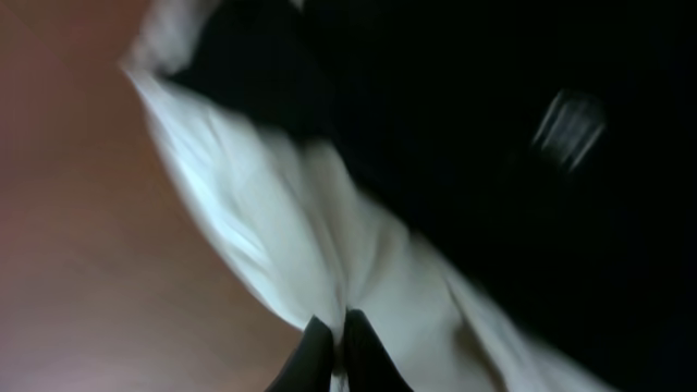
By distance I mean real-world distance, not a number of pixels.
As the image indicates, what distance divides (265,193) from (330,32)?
0.352ft

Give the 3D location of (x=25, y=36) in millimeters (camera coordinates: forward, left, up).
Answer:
(248, 226, 112)

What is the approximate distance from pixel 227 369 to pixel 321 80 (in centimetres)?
16.4

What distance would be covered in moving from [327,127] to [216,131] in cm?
6.5

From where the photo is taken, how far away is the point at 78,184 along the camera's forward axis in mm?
212

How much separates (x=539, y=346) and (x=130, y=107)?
26.3 cm

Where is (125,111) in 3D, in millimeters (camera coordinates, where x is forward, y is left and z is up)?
(222, 139, 53)

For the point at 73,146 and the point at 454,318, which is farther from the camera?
the point at 73,146

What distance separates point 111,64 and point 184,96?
0.066m

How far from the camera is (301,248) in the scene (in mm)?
179

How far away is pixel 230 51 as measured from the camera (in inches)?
8.60

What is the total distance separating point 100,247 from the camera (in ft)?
0.655

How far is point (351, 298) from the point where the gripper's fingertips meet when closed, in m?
0.077

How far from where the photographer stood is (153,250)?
0.195m

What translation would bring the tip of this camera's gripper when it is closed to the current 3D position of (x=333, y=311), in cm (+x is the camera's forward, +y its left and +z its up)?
(7.3, 0.5, -2.1)

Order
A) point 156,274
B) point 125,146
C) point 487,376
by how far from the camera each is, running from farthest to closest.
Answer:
point 125,146
point 156,274
point 487,376

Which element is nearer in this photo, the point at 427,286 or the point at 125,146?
the point at 427,286

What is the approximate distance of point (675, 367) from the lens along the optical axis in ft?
0.483

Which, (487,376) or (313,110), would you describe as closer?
(487,376)

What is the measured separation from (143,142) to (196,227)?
0.220 ft

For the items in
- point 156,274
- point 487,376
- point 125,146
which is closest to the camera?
point 487,376

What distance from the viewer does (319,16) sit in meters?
0.219

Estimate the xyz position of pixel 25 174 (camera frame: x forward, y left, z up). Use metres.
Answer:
(0.218, 0.200, 0.012)

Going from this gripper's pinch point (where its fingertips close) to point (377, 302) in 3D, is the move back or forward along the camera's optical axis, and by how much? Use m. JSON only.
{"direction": "forward", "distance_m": 0.074}

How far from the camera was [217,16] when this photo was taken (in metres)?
0.229

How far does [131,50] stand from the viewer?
23.4 cm

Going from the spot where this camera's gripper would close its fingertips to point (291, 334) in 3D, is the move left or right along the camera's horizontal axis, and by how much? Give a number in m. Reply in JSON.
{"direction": "left", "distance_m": 0.027}
